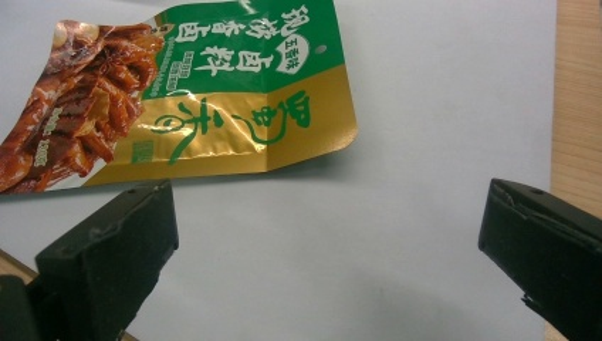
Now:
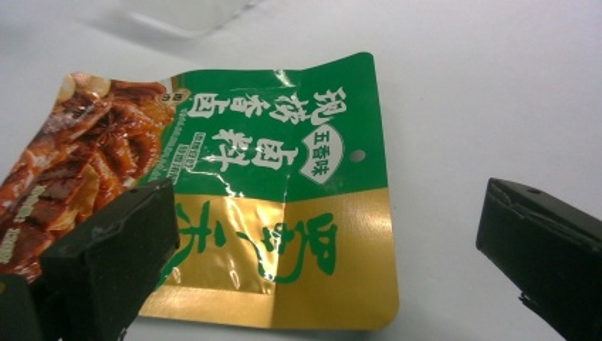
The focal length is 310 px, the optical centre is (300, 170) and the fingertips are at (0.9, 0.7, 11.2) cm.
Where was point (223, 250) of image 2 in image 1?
[222, 129]
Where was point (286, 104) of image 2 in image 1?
[259, 25]
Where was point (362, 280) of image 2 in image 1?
[331, 123]
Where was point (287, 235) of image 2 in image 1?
[271, 113]
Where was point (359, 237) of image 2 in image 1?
[326, 98]
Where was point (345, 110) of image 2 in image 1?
[308, 20]
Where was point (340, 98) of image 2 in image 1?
[303, 13]
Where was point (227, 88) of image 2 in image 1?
[206, 18]
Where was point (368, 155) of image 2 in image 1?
[328, 47]
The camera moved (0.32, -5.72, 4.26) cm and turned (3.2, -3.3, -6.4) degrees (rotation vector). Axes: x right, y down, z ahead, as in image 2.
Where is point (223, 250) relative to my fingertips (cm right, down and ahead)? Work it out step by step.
In image 1: (222, 129)
Lens distortion: small
Corrected for the turn = (222, 129) rotated by (-3.2, 3.3, 6.4) degrees = (245, 140)
Parallax in y = 140 - 250 = -110 px
Pixels from centre = 140 - 170 = -30 px
Depth = (focal length × move down - pixels from centre × move ahead) / parallax = (310 × (-5.72) - (-30) × 4.26) / (-110) = (-1773.2 - (-127.8)) / (-110) = -1645.4 / (-110) = 15.0 cm
Right of the camera = (x - centre x) × depth / focal length = (223 - 300) × 15.0 / 310 = -3.7 cm
Down from the camera = (y - centre y) × depth / focal length = (250 - 170) × 15.0 / 310 = 3.9 cm
From the fingertips = (right, down, depth) - fingertips = (-3.7, 3.9, 15.0) - (0.9, 0.7, 11.2) = (-4.6, 3.2, 3.8) cm
Between the fingers? no
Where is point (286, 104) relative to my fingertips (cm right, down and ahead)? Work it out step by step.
In image 1: (259, 25)
Lens distortion: small
Corrected for the turn = (259, 25) rotated by (-3.2, 3.3, 6.4) degrees = (293, 44)
Parallax in y = 44 - 104 = -60 px
Pixels from centre = 44 - 170 = -126 px
Depth = (focal length × move down - pixels from centre × move ahead) / parallax = (310 × (-5.72) - (-126) × 4.26) / (-60) = (-1773.2 - (-536.76)) / (-60) = -1236.44 / (-60) = 20.6 cm
Right of the camera = (x - centre x) × depth / focal length = (286 - 300) × 20.6 / 310 = -0.9 cm
Down from the camera = (y - centre y) × depth / focal length = (104 - 170) × 20.6 / 310 = -4.4 cm
From the fingertips = (right, down, depth) - fingertips = (-0.9, -4.4, 20.6) - (0.9, 0.7, 11.2) = (-1.8, -5.1, 9.4) cm
Between the fingers? no
